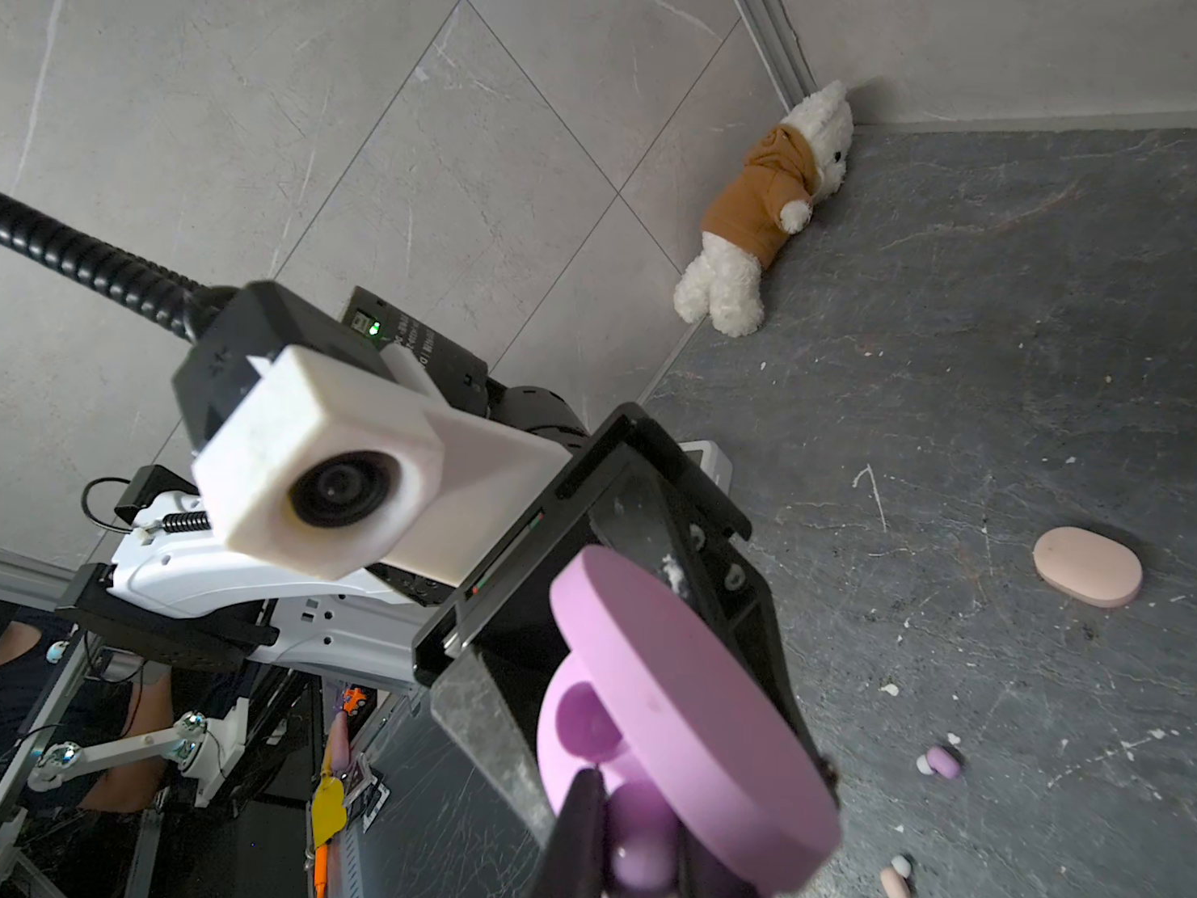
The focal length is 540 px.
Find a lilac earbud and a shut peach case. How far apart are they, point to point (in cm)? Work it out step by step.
Lilac earbud: at (645, 857), depth ≈ 8.3 cm
Shut peach case: at (1087, 567), depth ≈ 36.6 cm
Gap in the image plane ≈ 30.0 cm
Depth gap = 36.6 − 8.3 = 28.3 cm
Straight-line distance = √(gap in the image plane² + depth gap²) = √(30.0² + 28.3²) = 41.2 cm
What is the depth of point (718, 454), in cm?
61.2
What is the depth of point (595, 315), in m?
0.788
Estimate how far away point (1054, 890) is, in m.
0.331
